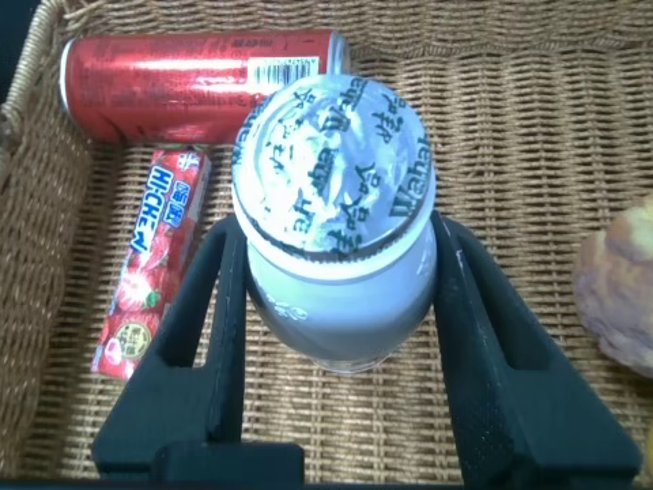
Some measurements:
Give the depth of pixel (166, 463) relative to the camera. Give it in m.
0.059 m or so.
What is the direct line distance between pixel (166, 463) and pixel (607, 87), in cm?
My estimate is 29.5 cm.
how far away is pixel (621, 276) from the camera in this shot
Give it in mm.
Close to 169 mm.
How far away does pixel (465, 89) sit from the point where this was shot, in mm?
I'd estimate 266 mm.
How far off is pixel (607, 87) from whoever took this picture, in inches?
The depth is 10.2 in.
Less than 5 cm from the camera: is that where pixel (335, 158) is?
nope
